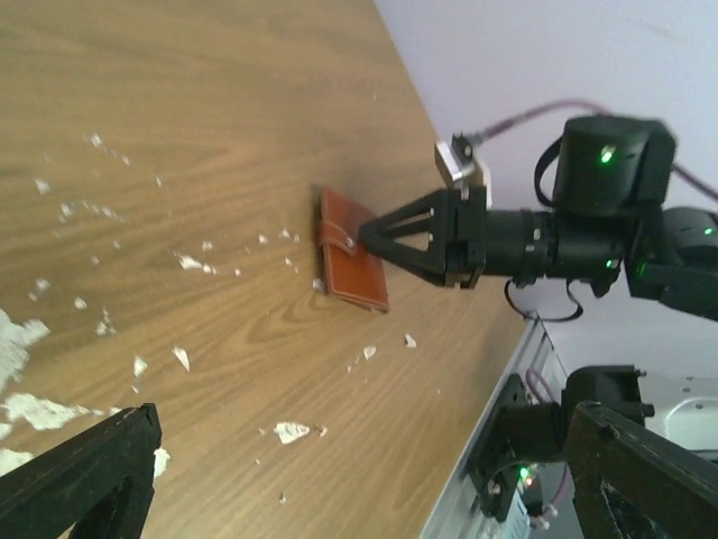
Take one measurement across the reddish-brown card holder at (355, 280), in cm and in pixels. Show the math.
Real size ≈ 10.2 cm
Edge pixels: (340, 194), (359, 305)
Apparent size = √((359 - 340)² + (305 - 194)²) = 113 px
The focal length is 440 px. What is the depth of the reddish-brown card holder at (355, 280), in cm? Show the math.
Distance from the camera = focal length · real size / apparent size = 440 · 10.2 / 113 = 39.7 cm
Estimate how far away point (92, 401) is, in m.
0.204
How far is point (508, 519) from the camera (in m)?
0.454
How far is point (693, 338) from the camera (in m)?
0.650
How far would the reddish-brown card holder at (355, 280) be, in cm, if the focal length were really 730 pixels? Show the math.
Distance from the camera = focal length · real size / apparent size = 730 · 10.2 / 113 = 65.9 cm
